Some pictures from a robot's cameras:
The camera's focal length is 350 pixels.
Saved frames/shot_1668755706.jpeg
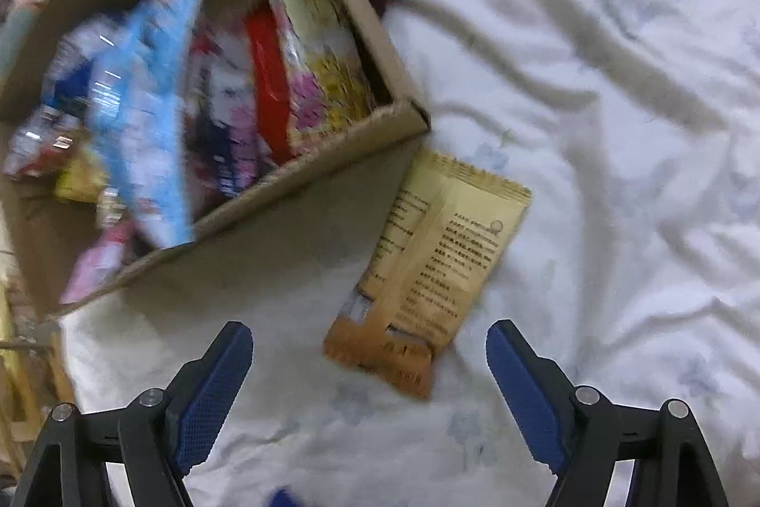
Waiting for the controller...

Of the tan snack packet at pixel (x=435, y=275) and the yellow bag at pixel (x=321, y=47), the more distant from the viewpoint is the tan snack packet.
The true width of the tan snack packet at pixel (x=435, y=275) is 5.0 centimetres.
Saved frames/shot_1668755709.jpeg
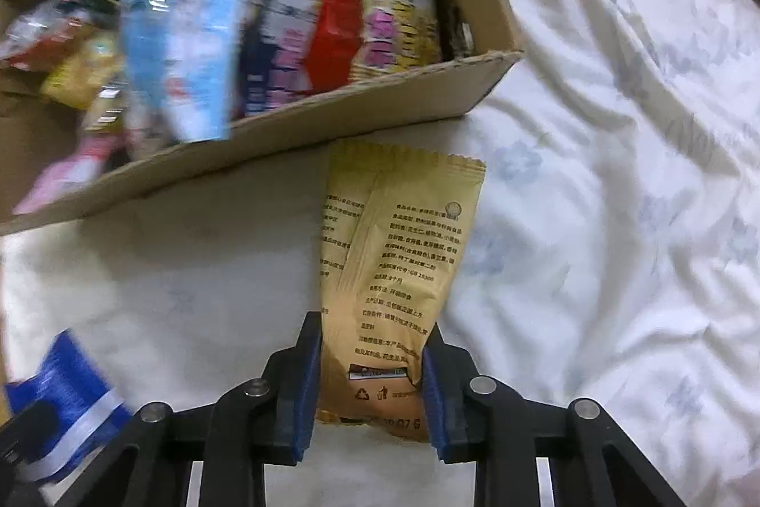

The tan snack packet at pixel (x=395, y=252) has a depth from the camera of 11.0 centimetres.
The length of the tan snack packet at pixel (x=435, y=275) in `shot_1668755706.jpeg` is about 10.4 centimetres.
